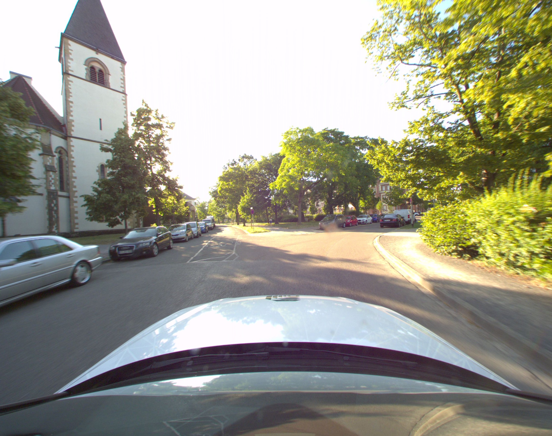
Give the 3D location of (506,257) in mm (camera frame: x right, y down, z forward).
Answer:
(4748, 833, 4317)

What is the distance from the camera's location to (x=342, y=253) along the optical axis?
8254 millimetres

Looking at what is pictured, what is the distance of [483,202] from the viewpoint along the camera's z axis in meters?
5.28

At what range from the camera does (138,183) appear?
59.2 ft

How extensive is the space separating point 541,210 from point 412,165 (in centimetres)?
377

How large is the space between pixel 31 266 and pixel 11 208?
3557 millimetres

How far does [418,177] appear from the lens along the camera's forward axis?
8.53m

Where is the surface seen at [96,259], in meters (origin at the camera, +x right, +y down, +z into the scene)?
(-5.40, 1.23, 6.09)

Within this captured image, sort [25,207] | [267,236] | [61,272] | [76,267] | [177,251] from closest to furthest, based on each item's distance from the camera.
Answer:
[61,272] < [76,267] < [25,207] < [177,251] < [267,236]

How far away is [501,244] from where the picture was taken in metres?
4.31

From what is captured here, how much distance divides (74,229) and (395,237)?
33990 mm

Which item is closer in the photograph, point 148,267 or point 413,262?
point 413,262

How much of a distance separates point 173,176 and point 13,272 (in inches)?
946

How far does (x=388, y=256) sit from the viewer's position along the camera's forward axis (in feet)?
24.0

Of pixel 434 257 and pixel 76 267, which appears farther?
pixel 434 257

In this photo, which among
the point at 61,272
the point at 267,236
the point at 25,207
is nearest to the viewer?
the point at 61,272

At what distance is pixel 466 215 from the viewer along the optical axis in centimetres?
547

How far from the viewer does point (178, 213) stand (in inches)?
1261

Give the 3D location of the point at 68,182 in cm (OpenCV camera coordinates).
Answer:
(-2552, -410, 2495)

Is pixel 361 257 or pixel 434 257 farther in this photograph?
pixel 361 257

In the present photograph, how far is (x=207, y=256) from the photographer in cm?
872

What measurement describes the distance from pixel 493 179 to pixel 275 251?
9.30 meters

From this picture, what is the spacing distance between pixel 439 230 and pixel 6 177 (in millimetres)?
13945
